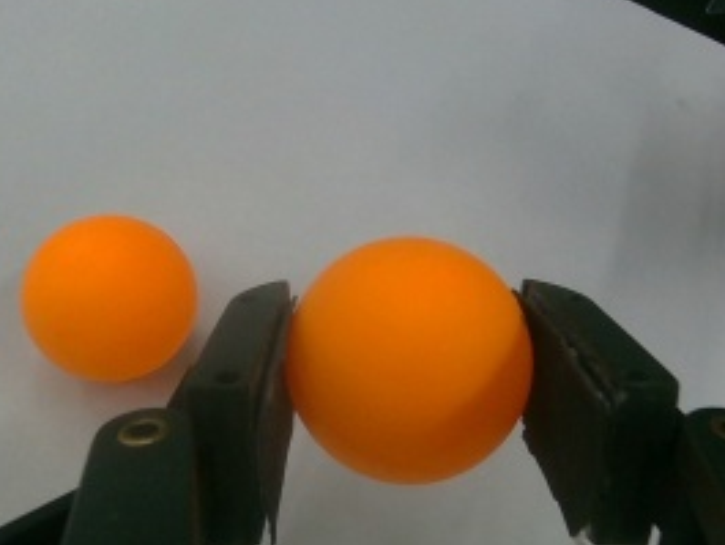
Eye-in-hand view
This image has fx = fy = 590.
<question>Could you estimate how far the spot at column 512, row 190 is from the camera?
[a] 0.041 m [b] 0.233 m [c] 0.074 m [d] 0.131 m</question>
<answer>b</answer>
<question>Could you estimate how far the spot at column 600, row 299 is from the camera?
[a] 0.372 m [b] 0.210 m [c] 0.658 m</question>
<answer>b</answer>
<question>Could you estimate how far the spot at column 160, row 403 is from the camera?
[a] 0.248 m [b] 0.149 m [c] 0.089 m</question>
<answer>b</answer>
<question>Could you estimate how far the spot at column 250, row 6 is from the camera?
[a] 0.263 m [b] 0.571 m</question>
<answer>a</answer>
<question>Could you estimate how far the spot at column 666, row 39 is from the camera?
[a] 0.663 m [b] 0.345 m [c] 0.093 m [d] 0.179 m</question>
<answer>b</answer>
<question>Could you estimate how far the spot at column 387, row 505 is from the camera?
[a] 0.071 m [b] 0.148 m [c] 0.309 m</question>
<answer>b</answer>
